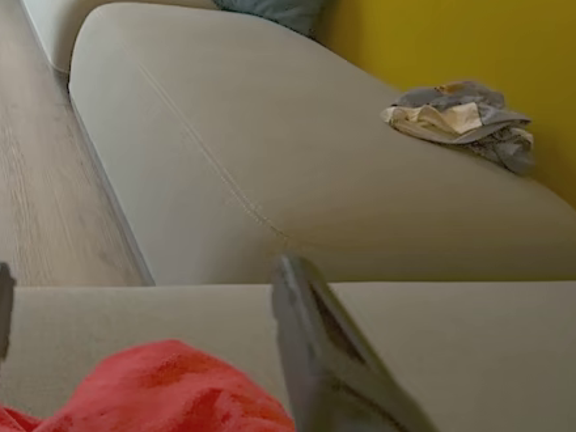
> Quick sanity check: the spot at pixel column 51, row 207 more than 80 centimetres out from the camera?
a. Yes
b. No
a
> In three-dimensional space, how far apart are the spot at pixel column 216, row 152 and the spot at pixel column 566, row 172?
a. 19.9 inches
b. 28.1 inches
a
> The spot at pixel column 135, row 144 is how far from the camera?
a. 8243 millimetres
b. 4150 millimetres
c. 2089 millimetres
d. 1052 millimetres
d
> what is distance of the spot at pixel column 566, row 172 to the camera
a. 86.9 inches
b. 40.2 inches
b
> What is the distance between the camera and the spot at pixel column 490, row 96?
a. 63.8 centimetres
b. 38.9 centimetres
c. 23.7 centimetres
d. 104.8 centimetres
d
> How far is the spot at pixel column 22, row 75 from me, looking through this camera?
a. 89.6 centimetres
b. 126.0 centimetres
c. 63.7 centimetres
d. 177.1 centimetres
d
